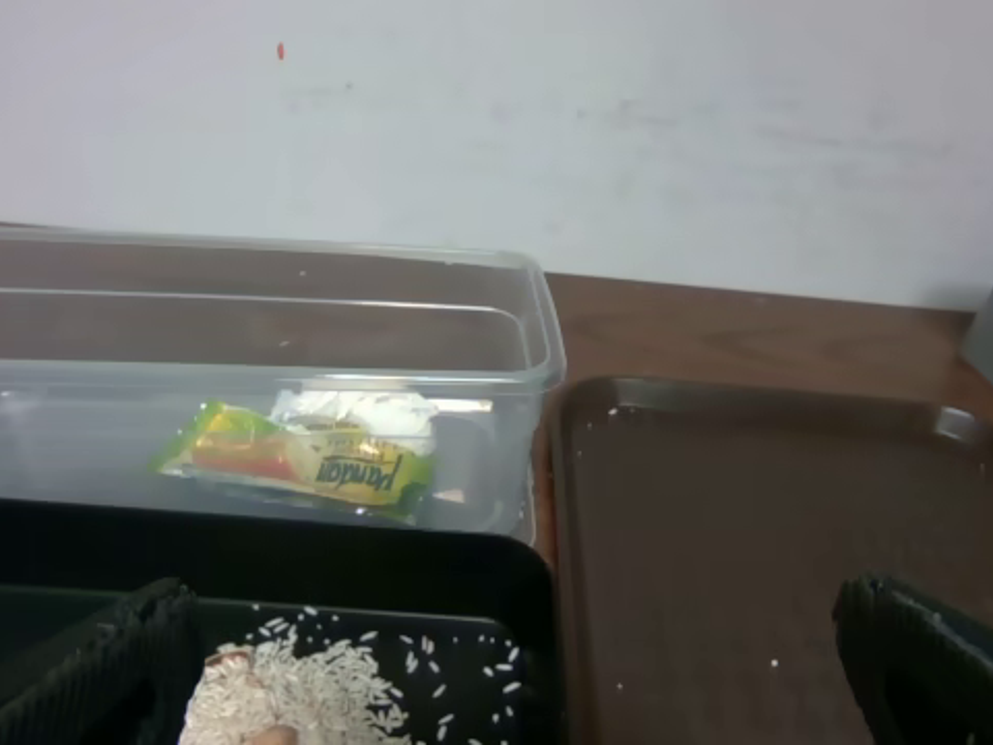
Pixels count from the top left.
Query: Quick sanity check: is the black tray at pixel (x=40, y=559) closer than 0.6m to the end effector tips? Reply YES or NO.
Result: YES
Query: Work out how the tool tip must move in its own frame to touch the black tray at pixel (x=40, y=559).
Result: left: 0.196m, then down: 0.117m, then forward: 0.141m
